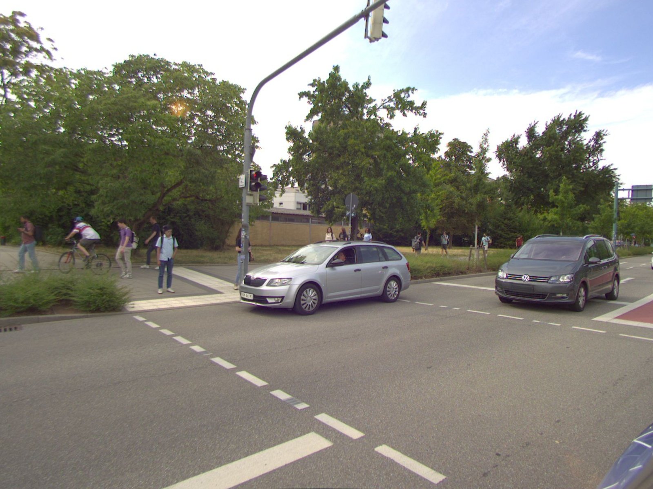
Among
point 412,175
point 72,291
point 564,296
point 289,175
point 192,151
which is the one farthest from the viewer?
point 289,175

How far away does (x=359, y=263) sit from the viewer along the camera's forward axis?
919 cm

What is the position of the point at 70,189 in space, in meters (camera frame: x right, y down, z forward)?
(-11.28, -2.35, 17.69)

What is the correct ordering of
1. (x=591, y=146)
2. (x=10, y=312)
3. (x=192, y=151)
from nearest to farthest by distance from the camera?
1. (x=10, y=312)
2. (x=192, y=151)
3. (x=591, y=146)

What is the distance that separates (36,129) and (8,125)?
2.48 feet

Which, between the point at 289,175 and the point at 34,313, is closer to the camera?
the point at 34,313

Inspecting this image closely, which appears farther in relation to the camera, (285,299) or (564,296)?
(564,296)

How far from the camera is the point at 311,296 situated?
322 inches

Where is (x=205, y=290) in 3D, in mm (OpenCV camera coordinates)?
(-3154, 1152, 10541)

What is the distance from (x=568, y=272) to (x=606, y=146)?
5828 cm

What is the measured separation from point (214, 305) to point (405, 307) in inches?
167

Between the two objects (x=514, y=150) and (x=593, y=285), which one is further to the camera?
(x=514, y=150)

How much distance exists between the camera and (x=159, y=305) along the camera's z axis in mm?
8717

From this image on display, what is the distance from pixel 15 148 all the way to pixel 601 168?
2418 inches

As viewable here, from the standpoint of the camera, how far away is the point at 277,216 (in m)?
35.8

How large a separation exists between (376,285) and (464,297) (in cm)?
271

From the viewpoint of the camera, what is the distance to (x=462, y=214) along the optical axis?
42.0 m

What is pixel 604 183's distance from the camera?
5356 cm

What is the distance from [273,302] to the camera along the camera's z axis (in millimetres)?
7993

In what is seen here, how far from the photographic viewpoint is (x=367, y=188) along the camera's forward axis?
80.3 ft

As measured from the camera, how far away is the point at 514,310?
8.72 metres

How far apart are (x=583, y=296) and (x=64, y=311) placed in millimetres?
10630

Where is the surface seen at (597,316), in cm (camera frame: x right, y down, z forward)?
(540, 138, 817)
